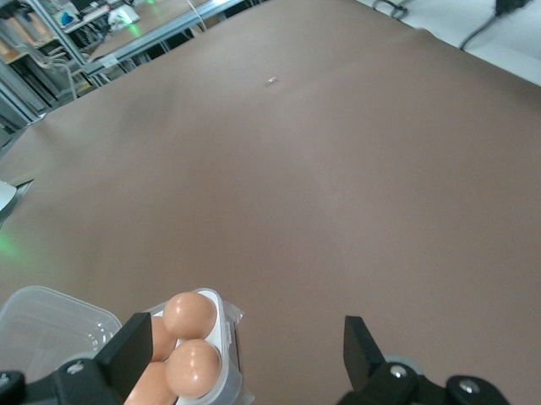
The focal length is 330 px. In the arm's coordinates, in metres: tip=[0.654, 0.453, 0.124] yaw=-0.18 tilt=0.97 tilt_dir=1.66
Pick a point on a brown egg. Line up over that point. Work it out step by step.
Brown egg: pixel (194, 367)
Going straight down, the gripper lands at: (319, 392)
Error right in the image ≈ -0.077 m
Error up in the image ≈ 0.011 m
Image right, in the arm's axes = (cos(yaw), sin(yaw)) = (cos(-0.18), sin(-0.18)) = (0.984, -0.179)
Image up, in the arm's axes = (-sin(yaw), cos(yaw)) = (0.179, 0.984)
Move = error right * image right + error up * image up = -0.077 * (0.984, -0.179) + 0.011 * (0.179, 0.984) = (-0.074, 0.025) m
New position = tip + move = (0.654, 0.453) + (-0.074, 0.025) = (0.580, 0.478) m
Length of the move = sqrt((-0.074)^2 + 0.025^2) = 0.078 m
Lined up before moving (within 0.02 m)? 0.078 >= 0.02, so no
